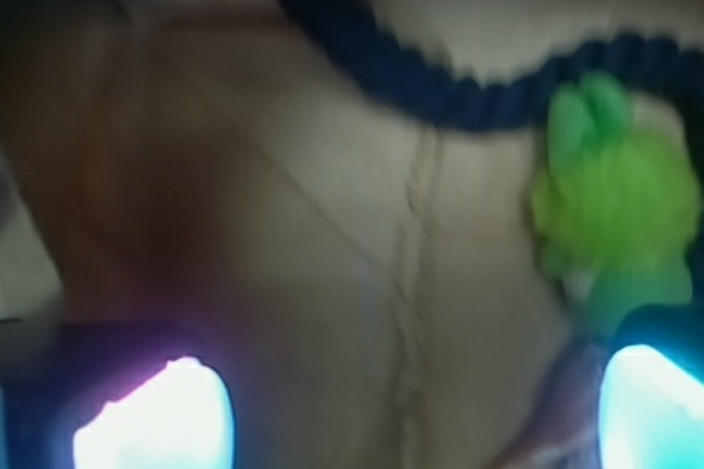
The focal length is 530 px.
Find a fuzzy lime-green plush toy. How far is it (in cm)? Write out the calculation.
Pixel: (616, 194)
Endpoints: (537, 233), (690, 166)
Size in the image = sqrt((690 - 537)^2 + (233 - 166)^2) = 167 px
True size: about 4.5 cm
Depth = focal length * true size / size in the image = 530 * 4.5 / 167 = 14.3 cm
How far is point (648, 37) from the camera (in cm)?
15.0
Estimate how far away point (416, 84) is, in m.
0.148
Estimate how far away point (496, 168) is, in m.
0.171
